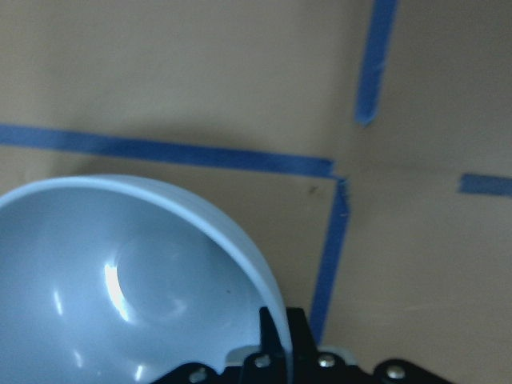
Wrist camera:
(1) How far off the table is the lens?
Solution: Around 0.177m
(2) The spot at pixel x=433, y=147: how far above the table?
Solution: Around 0.000m
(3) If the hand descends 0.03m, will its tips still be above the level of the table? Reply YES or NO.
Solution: YES
